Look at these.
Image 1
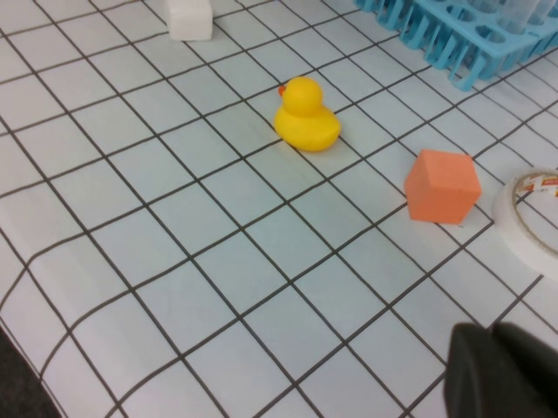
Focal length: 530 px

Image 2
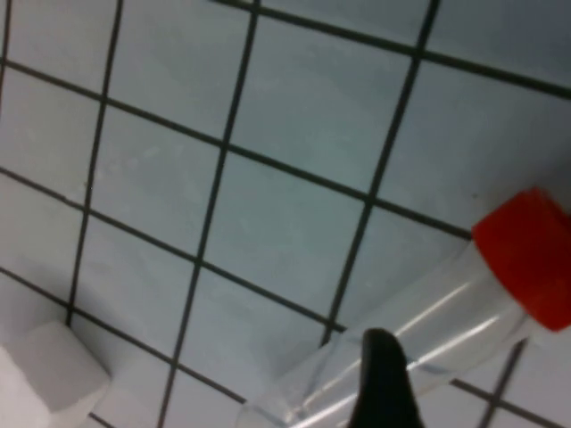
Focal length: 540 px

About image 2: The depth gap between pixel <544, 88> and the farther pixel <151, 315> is 2.7 inches.
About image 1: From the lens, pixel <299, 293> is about 12.8 inches away.
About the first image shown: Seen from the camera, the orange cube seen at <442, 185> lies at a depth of 13.9 inches.
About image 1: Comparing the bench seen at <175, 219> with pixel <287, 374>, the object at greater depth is the bench seen at <175, 219>.
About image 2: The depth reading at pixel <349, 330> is 7.6 inches.
